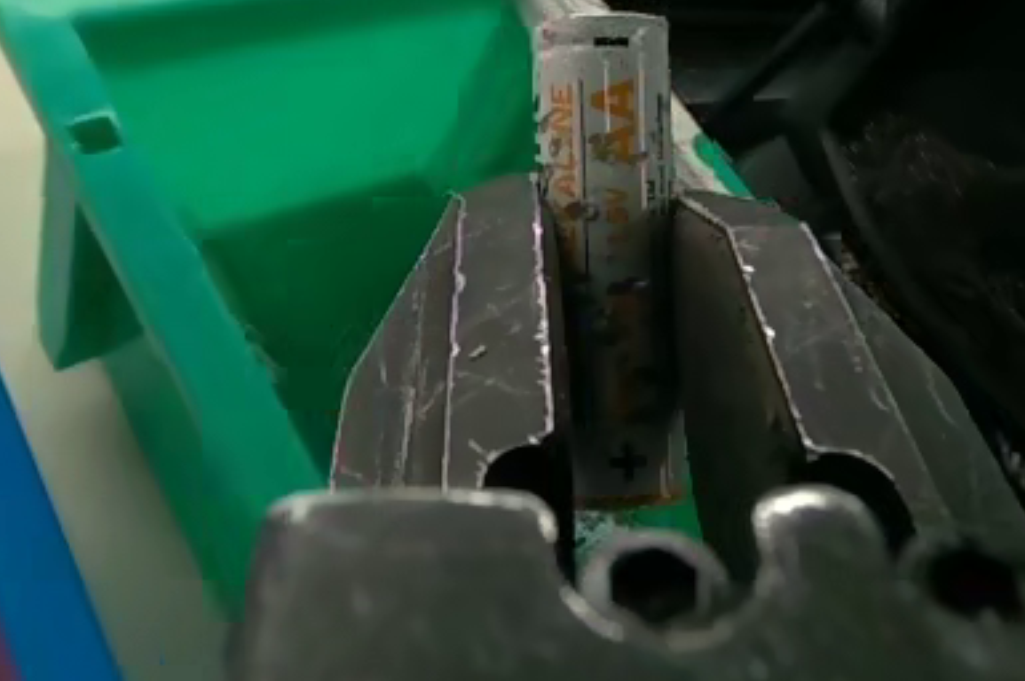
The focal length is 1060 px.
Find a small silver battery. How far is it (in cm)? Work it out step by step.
Pixel: (605, 97)
Endpoints: (600, 14), (617, 506)
Size in pixels = sqrt((617 - 600)^2 + (506 - 14)^2) = 492 px
True size: about 4.5 cm
Depth = focal length * true size / size in pixels = 1060 * 4.5 / 492 = 9.7 cm
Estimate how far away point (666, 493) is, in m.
0.10
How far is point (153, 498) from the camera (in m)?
0.24
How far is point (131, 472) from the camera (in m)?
0.24
